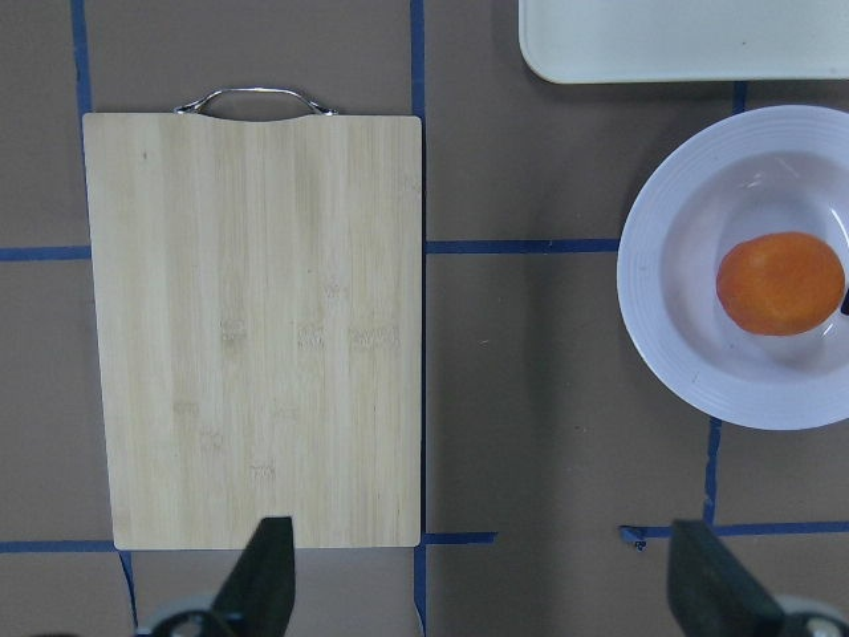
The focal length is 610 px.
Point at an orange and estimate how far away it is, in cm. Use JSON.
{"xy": [779, 282], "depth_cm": 43.0}
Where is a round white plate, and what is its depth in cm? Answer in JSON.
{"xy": [764, 171], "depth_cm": 44.8}
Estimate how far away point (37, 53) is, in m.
0.438
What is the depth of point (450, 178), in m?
0.462
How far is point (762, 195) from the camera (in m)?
0.453
